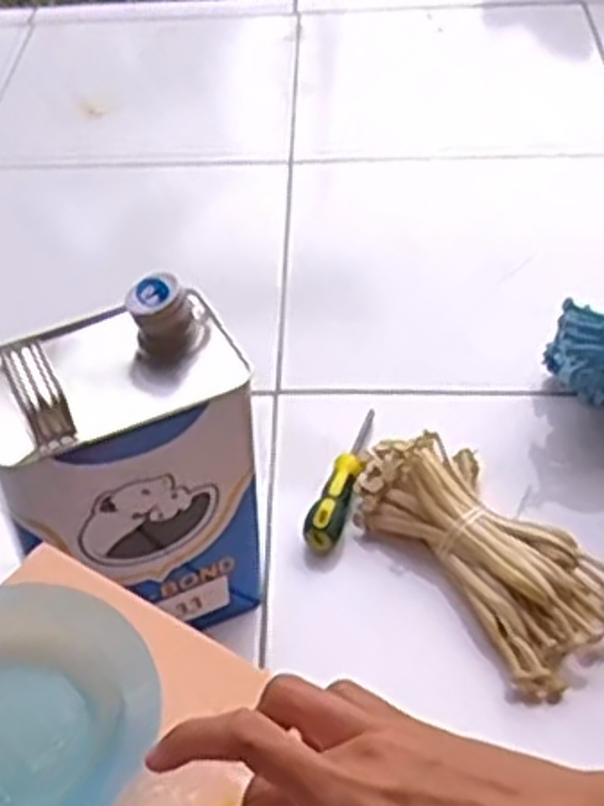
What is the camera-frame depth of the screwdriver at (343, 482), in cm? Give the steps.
Edge pixels: (370, 409), (312, 553)
Real size across the view ≈ 13.0 cm
Size in the image = √((370 - 312)² + (553 - 409)²) = 155 px
Focal length ≈ 1050 px
Distance = focal length · real size / size in the image = 1050 · 13.0 / 155 = 88.1 cm
